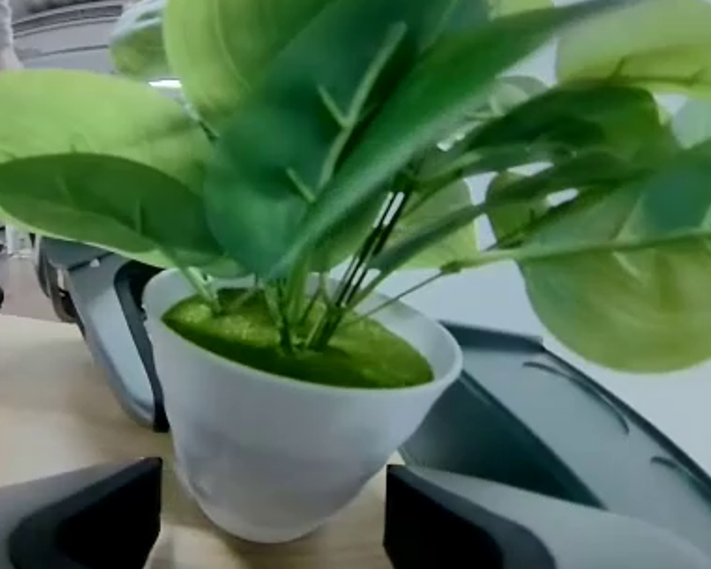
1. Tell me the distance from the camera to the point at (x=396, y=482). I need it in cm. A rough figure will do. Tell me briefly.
Approximately 7 cm.
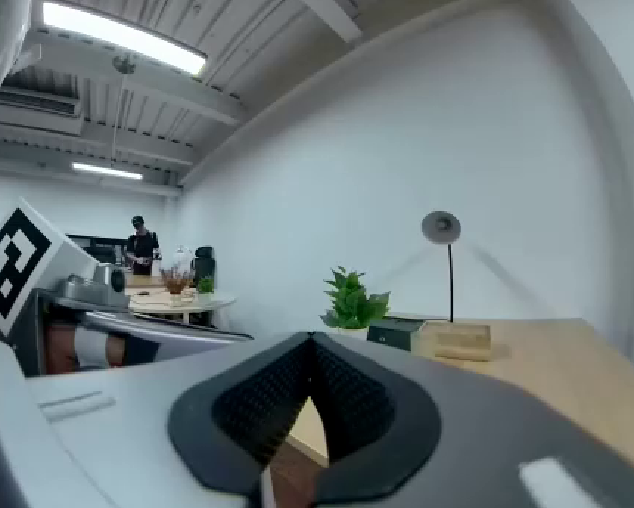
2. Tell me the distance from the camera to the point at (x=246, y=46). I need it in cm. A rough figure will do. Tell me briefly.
Approximately 144 cm.
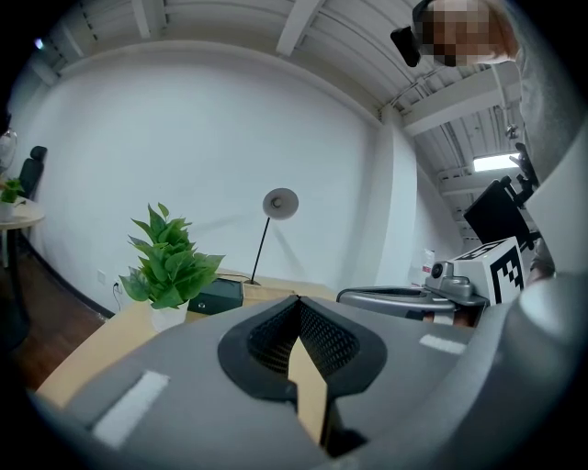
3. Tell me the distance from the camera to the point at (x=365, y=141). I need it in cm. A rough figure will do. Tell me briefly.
Approximately 119 cm.
